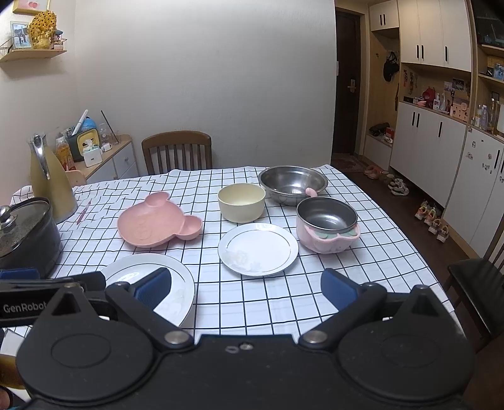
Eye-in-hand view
Would the right arm have the shorter reach to the pink bear-shaped plate at (149, 224), if arms stood at the photo's left and right edges?
No.
Compared with panning right, does panning the camera left carry less or more chance of the pink bear-shaped plate at (149, 224) blocking the middle of the view?
More.
